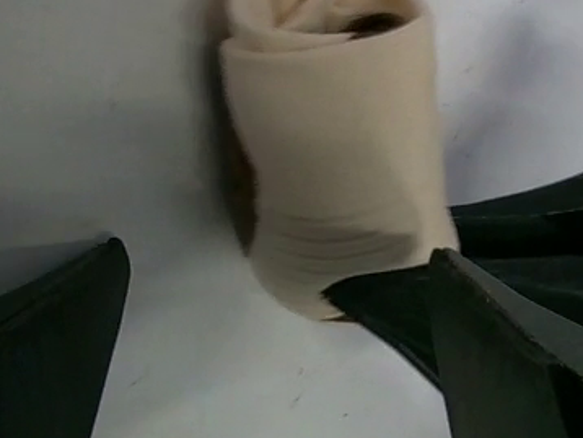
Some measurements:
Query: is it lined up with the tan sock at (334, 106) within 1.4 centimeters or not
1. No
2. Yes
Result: 1
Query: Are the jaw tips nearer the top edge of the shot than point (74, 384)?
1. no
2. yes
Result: 2
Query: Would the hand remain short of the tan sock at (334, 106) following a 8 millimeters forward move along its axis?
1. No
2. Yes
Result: 2
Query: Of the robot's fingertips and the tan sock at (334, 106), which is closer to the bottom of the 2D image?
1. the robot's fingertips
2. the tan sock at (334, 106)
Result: 1
